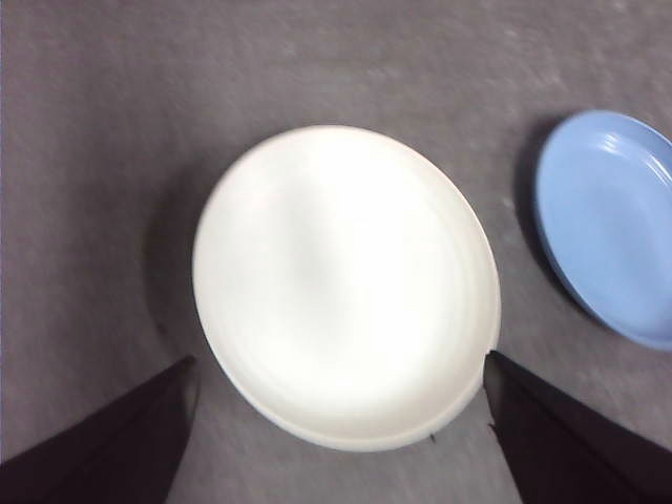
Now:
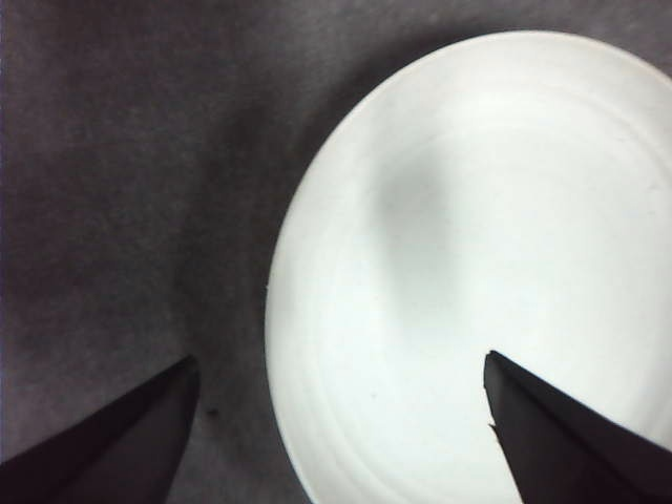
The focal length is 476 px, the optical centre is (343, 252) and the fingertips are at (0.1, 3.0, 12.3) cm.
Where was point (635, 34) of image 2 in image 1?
[411, 137]
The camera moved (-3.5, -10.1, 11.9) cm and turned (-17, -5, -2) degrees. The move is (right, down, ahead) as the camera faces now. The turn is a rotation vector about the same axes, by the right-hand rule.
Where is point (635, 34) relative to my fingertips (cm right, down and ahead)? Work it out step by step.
Same point in image 1: (411, 137)
Lens distortion: small
Corrected for the turn = (411, 137) rotated by (17, 5, 2) degrees = (473, -30)
Parallax in x = 473 - 635 = -162 px
Pixels from centre = 473 - 343 = 130 px
Depth = (focal length × move right - pixels from centre × move ahead) / parallax = (476 × (-3.5) - 130 × 11.9) / (-162) = (-1666 - 1547) / (-162) = -3213 / (-162) = 19.8 cm
Right of the camera = (x - centre x) × depth / focal length = (635 - 343) × 19.8 / 476 = 12.1 cm
Down from the camera = (y - centre y) × depth / focal length = (34 - 252) × 19.8 / 476 = -9.1 cm
Offset = (right, down, depth) - fingertips = (12.1, -9.1, 19.8) - (0.1, 3.0, 12.3) = (12.0, -12.1, 7.5) cm
Would closing now pinch that exact spot? no
